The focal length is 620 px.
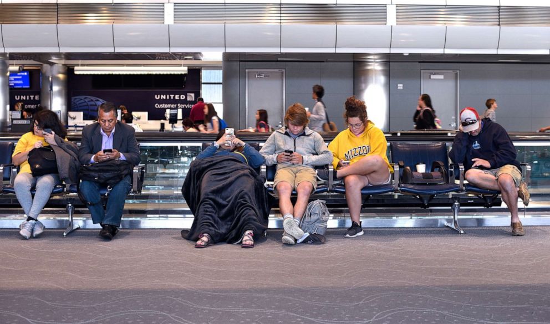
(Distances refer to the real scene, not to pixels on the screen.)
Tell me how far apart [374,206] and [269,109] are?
716cm

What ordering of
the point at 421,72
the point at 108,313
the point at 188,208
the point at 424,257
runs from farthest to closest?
the point at 421,72, the point at 188,208, the point at 424,257, the point at 108,313

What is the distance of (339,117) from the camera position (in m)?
13.6

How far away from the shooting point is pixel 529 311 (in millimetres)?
3043

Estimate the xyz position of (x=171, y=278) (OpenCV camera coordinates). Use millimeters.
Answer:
(-632, 712, 3816)

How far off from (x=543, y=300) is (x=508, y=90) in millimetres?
11534

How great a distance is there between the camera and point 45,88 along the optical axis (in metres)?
16.2

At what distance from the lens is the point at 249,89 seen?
1352 cm

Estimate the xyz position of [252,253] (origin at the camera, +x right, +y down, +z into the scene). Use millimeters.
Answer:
(-169, 691, 4688)

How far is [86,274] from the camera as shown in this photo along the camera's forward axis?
3934 mm

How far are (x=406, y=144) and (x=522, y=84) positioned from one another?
8.73 m

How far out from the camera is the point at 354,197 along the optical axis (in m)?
5.57

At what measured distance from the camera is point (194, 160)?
569cm

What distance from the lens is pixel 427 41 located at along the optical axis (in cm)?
1173

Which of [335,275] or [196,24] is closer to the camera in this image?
[335,275]

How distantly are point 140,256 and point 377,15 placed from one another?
27.3 ft

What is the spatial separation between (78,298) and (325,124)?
7.20 metres

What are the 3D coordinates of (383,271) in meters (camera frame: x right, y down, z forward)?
(0.70, 0.71, 4.04)

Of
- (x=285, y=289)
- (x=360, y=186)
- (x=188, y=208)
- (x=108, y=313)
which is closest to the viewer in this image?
(x=108, y=313)

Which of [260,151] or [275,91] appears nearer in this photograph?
[260,151]

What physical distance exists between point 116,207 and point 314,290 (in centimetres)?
257

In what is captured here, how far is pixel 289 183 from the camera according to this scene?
17.9ft

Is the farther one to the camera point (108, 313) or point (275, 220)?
point (275, 220)
